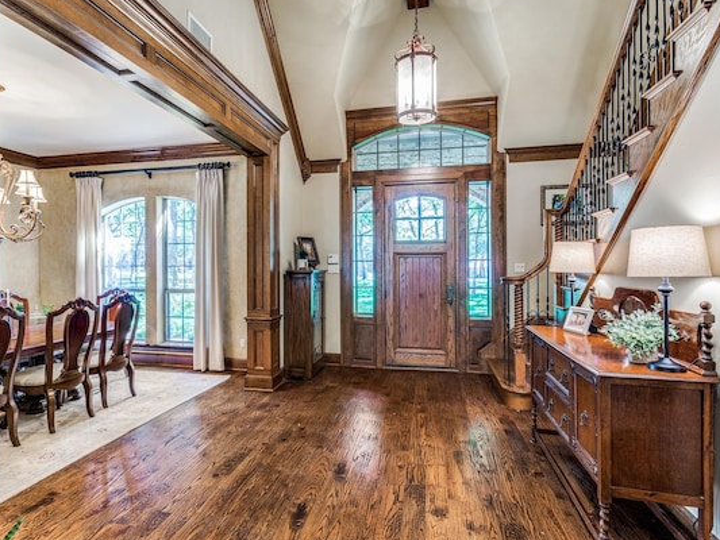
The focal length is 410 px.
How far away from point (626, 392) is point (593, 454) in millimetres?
354

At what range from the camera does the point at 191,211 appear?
5697 mm

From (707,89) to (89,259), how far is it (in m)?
6.44

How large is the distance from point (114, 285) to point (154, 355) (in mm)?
1265

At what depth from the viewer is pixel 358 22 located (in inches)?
172

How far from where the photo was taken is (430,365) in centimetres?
538

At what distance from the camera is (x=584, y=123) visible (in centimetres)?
484

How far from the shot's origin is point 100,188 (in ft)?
18.5

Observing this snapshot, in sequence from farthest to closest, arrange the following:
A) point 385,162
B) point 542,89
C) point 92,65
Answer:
point 385,162 > point 542,89 > point 92,65

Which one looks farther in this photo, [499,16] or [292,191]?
[292,191]

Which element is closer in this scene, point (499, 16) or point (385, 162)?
point (499, 16)

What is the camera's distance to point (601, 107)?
10.3 ft

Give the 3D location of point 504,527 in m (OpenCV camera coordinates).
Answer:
(0.74, 1.33, 2.19)

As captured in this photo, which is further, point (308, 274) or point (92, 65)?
point (308, 274)

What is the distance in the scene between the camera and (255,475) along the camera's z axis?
8.62 ft

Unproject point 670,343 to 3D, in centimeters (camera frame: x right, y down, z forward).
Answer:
(167, 40, 235)

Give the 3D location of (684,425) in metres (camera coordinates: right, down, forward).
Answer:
(1.44, 0.69, 1.93)

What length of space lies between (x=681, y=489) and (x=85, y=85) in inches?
196

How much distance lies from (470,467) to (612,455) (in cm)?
105

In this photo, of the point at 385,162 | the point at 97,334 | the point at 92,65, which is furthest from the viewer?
the point at 385,162

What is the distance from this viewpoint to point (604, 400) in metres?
1.96

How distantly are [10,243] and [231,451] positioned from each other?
4.89 metres

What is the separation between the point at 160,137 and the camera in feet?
16.7
